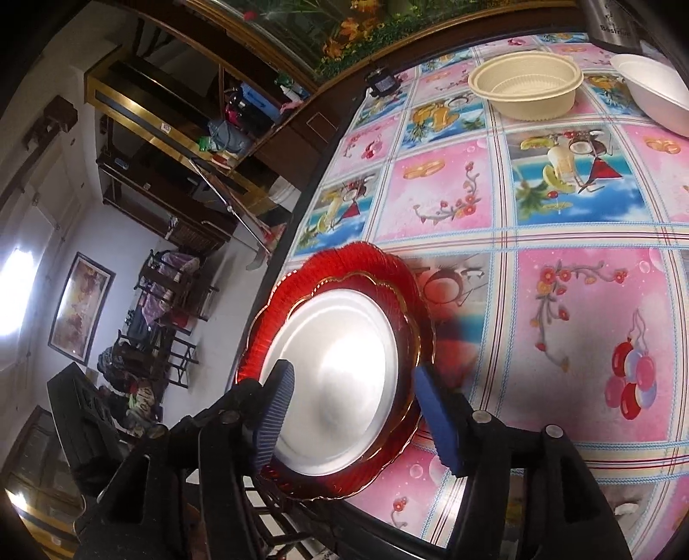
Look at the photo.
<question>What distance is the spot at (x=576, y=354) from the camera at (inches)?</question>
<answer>4.4 inches.</answer>
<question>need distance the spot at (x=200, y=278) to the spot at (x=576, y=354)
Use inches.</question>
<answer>141.4 inches.</answer>
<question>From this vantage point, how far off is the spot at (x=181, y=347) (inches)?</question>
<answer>109.6 inches.</answer>
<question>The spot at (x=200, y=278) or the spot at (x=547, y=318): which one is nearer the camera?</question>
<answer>The spot at (x=547, y=318).</answer>
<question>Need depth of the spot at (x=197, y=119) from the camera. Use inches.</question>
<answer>60.7 inches.</answer>
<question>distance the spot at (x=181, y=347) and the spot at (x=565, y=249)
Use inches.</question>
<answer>139.7 inches.</answer>
